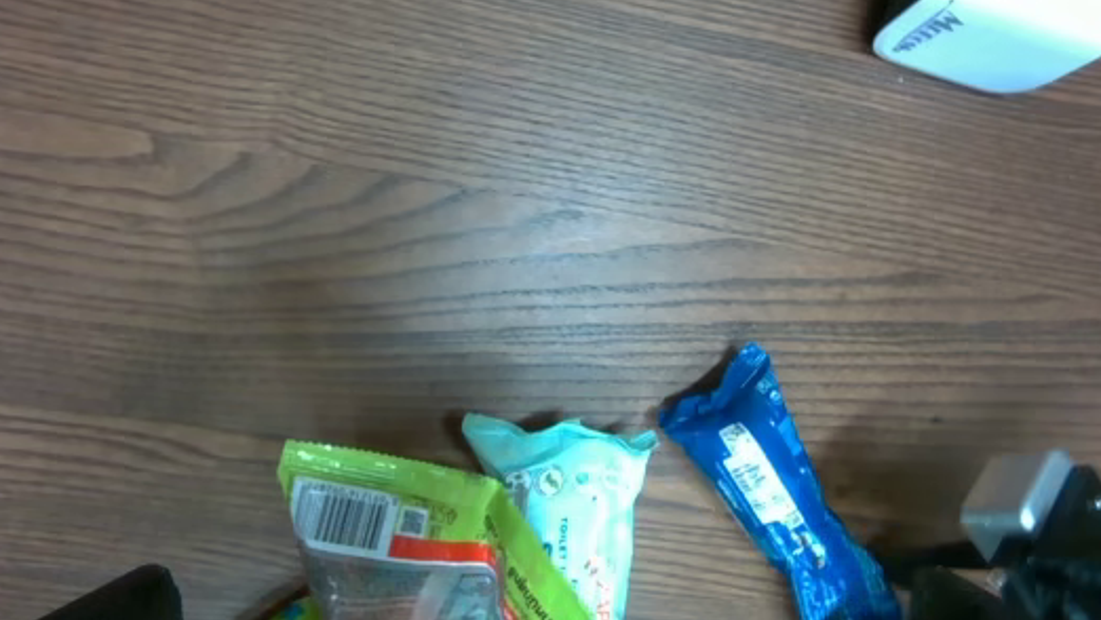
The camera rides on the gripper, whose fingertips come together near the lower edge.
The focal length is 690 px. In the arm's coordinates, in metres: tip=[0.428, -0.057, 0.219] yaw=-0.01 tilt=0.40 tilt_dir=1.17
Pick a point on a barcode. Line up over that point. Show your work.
Barcode: pixel (344, 517)
Where the gripper would land: (451, 393)
Offset right in the image ≈ -0.041 m
Offset up in the image ≈ -0.034 m
Image right, in the arm's axes = (cos(yaw), sin(yaw)) = (cos(-0.01), sin(-0.01)) = (1.000, -0.010)
Image up, in the arm's axes = (-sin(yaw), cos(yaw)) = (0.010, 1.000)
Move = offset right × image right + offset up × image up = -0.041 × (1.000, -0.010) + (-0.034) × (0.010, 1.000) = (-0.041, -0.034) m
Goal = tip + move = (0.428, -0.057) + (-0.041, -0.034) = (0.387, -0.091) m
Length of the move = √((-0.041)² + (-0.034)²) = 0.053 m
Lined up before moving (within 0.02 m)? 0.053 ≥ 0.02, so no
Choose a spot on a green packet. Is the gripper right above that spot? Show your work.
Green packet: pixel (441, 593)
Where the gripper would land: (451, 393)
Offset right in the image ≈ -0.006 m
Offset up in the image ≈ -0.070 m
Image right, in the arm's axes = (cos(yaw), sin(yaw)) = (cos(-0.01), sin(-0.01)) = (1.000, -0.010)
Image up, in the arm's axes = (-sin(yaw), cos(yaw)) = (0.010, 1.000)
Move = offset right × image right + offset up × image up = -0.006 × (1.000, -0.010) + (-0.070) × (0.010, 1.000) = (-0.007, -0.070) m
Goal = tip + move = (0.428, -0.057) + (-0.007, -0.070) = (0.421, -0.127) m
Length of the move = √((-0.007)² + (-0.070)²) = 0.070 m
Lined up (within 0.02 m)? 0.070 ≥ 0.02, so no
